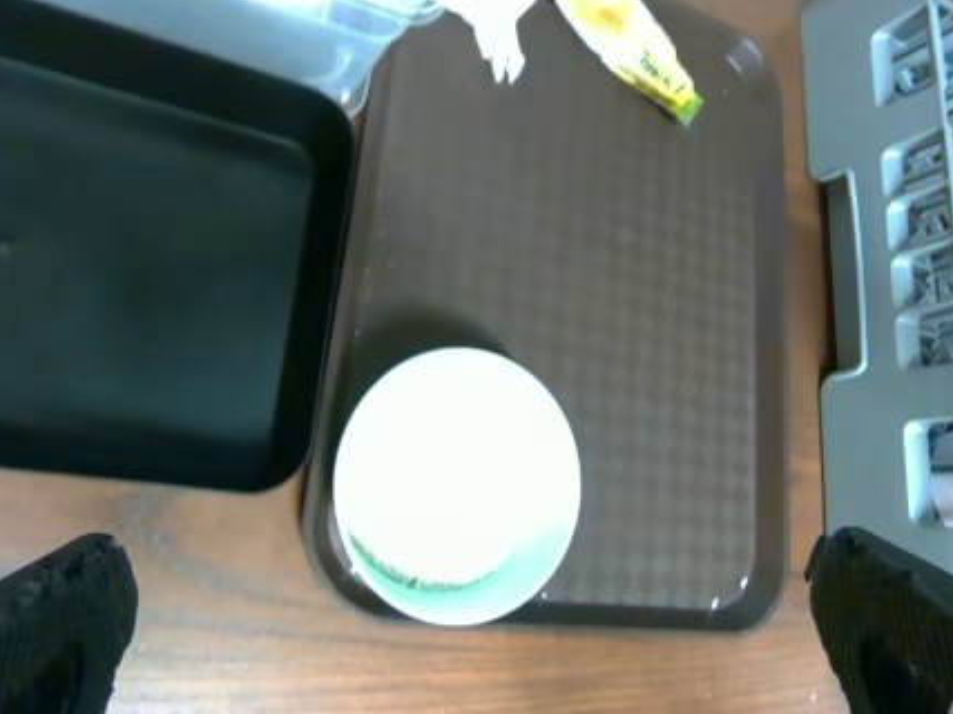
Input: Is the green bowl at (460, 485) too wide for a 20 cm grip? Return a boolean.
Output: False
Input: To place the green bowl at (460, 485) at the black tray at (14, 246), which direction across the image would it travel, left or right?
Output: Left
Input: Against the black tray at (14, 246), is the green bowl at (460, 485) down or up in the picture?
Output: Down
